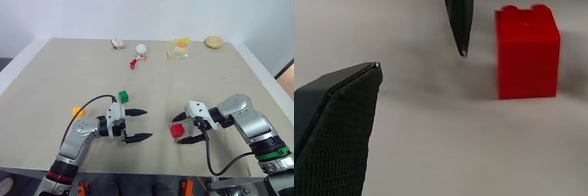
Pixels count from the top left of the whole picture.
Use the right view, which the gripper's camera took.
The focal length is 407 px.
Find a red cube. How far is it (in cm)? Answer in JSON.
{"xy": [527, 53], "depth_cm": 19.5}
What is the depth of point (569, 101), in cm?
21.0
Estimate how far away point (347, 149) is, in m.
0.08
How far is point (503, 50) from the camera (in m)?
0.19
